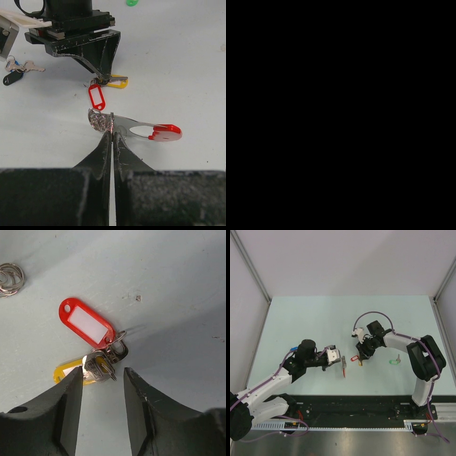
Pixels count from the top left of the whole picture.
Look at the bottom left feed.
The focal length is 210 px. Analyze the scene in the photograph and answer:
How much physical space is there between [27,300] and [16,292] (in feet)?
0.035

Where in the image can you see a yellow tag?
(65, 374)

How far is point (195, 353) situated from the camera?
0.143m

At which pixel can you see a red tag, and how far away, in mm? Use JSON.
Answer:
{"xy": [87, 324], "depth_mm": 152}

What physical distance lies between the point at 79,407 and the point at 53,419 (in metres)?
0.063

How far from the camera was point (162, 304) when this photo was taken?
0.140m

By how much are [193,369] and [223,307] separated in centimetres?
4.5

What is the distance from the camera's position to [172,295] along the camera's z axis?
0.138m

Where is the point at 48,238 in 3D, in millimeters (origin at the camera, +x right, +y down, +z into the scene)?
(-47, -76, 148)

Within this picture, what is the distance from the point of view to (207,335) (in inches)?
5.45

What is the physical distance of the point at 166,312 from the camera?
0.141 meters

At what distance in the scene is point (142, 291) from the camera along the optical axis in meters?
0.141

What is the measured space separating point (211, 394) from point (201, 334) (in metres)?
0.045

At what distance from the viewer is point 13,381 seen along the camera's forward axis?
0.607ft

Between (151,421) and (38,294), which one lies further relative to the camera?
(38,294)

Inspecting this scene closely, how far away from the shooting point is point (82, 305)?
15.0 cm

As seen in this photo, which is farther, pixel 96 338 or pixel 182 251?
pixel 96 338

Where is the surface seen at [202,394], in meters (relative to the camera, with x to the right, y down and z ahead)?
(0.064, 0.037, 0.148)

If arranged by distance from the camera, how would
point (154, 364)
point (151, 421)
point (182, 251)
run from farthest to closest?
point (154, 364), point (182, 251), point (151, 421)
